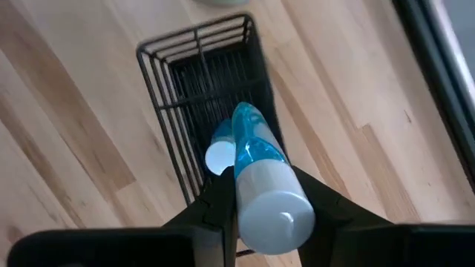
- sideways offset of the blue bottle near (x=217, y=155) from fingertips (cm; positive means right): -2.6
- the blue bottle near (x=217, y=155) depth (cm): 14.6
